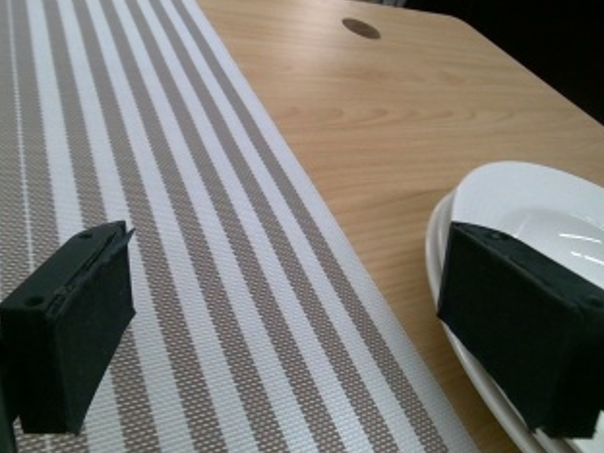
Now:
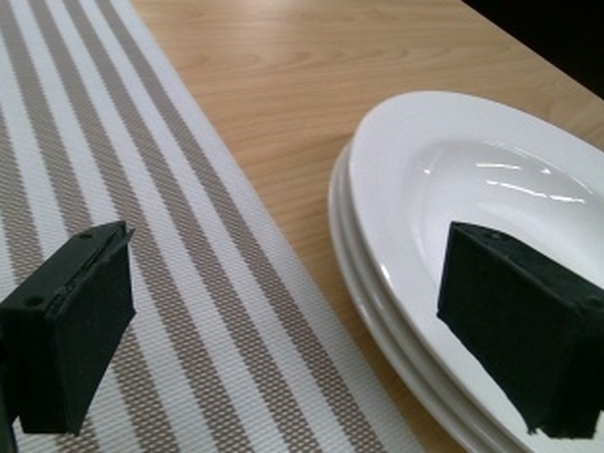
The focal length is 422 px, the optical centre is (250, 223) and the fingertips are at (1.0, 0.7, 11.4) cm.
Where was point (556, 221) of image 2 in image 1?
out of view
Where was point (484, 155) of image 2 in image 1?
[568, 226]
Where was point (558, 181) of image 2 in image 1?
out of view
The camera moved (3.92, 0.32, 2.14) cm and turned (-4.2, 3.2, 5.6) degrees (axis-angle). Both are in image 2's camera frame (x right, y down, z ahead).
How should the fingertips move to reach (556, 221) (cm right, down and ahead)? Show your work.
Match in image 1: out of view, so can't triangulate
Depth by eye ≈ 23.3 cm
Right of the camera ≈ 17.1 cm
Down from the camera ≈ -0.1 cm
From the fingertips = (right, down, depth) - fingertips = (17.1, -0.1, 23.3) - (1.0, 0.7, 11.4) = (16.1, -0.8, 11.9) cm
Is that point where the fingertips would close? no
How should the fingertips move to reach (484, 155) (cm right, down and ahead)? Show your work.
Match in image 1: (568, 226)
Lens distortion: small
With the camera's turn undone = (568, 226) rotated by (4.2, -3.2, -5.6) degrees = (531, 167)
Parallax in x = 531 - 484 = 47 px
Pixels from centre = 531 - 250 = 281 px
Depth = (focal length × move right - pixels from centre × move ahead) / parallax = (422 × 3.92 - 281 × 2.14) / 47 = (1654.24 - 601.34) / 47 = 1052.9 / 47 = 22.4 cm
Right of the camera = (x - centre x) × depth / focal length = (484 - 250) × 22.4 / 422 = 12.4 cm
Down from the camera = (y - centre y) × depth / focal length = (155 - 223) × 22.4 / 422 = -3.6 cm
From the fingertips = (right, down, depth) - fingertips = (12.4, -3.6, 22.4) - (1.0, 0.7, 11.4) = (11.4, -4.3, 11.0) cm
Is that point where the fingertips would close? no
